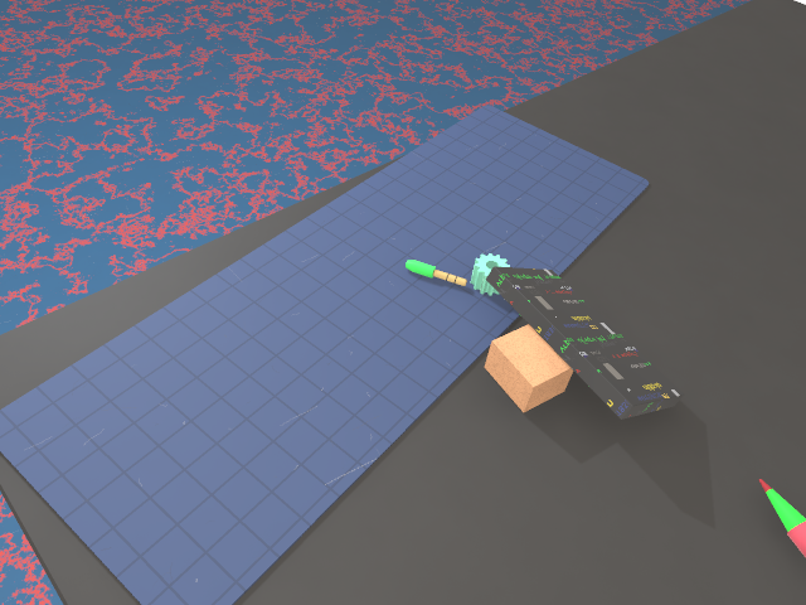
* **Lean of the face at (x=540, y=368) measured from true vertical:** 90°
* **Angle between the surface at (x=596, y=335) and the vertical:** 64°
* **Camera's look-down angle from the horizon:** 46°
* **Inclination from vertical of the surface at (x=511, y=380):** 0°
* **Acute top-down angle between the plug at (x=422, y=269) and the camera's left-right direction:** 21°
